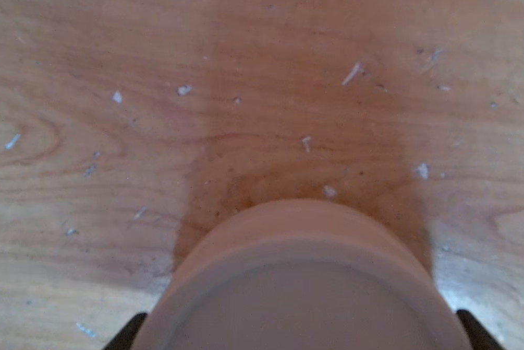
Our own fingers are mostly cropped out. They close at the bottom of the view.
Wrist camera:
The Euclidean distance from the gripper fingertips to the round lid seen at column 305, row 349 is 0.029 m.
